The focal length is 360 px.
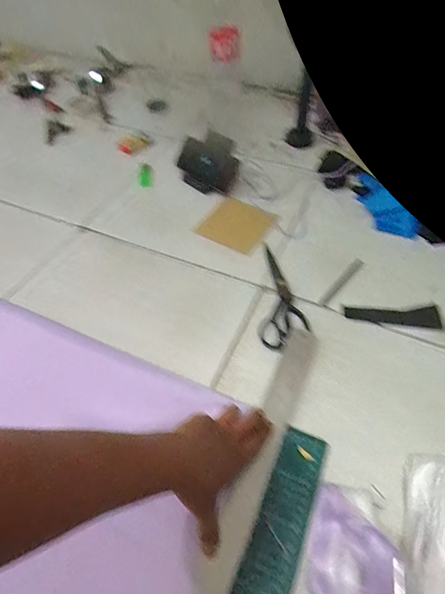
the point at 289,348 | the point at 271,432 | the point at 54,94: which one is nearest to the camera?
the point at 271,432

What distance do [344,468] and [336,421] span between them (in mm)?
58

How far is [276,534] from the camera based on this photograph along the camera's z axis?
40.9cm

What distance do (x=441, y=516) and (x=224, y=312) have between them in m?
0.392

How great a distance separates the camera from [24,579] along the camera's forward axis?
0.373m

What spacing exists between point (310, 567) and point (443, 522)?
5.86 inches

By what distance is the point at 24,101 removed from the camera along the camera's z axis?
122.1 centimetres

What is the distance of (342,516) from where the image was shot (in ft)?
1.293

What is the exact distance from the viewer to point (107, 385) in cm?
52.6

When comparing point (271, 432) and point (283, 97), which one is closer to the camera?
point (271, 432)

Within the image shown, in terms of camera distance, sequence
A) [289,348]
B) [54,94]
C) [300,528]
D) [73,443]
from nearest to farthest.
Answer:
[73,443] < [300,528] < [289,348] < [54,94]

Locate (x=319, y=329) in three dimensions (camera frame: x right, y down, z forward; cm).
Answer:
(15.6, 5.2, 57.9)

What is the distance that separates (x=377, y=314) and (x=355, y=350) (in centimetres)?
8.6

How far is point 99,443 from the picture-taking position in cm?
27.8

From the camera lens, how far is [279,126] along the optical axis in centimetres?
106.3

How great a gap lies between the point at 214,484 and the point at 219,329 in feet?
0.830

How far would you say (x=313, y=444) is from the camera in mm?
472

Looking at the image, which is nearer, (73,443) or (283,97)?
(73,443)

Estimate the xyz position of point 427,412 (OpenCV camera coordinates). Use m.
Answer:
(0.281, 0.158, 0.491)

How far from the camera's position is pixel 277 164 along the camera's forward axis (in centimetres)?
89.7

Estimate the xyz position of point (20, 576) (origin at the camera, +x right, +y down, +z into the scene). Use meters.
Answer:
(-0.211, 0.292, 0.375)

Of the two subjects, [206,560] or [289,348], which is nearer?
[206,560]

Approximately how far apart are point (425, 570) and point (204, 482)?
23.5 cm
